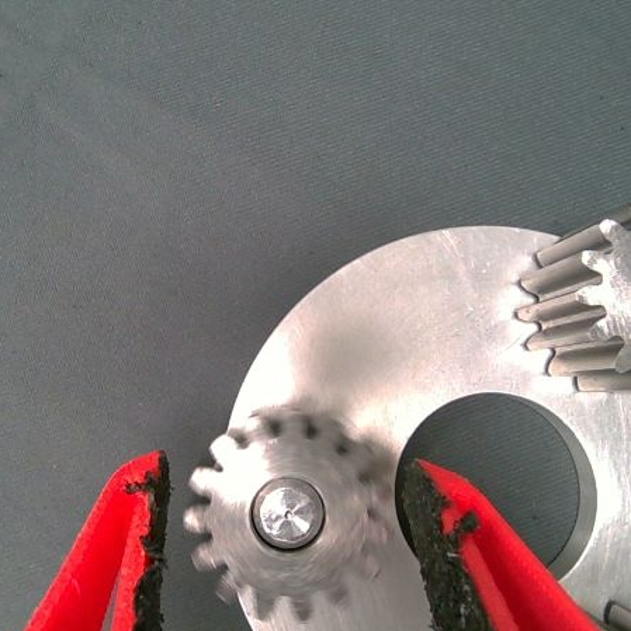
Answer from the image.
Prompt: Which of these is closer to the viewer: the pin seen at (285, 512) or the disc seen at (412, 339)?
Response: the pin

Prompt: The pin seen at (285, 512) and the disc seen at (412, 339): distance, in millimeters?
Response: 57 mm

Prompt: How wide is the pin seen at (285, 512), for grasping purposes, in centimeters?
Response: 1.5 cm

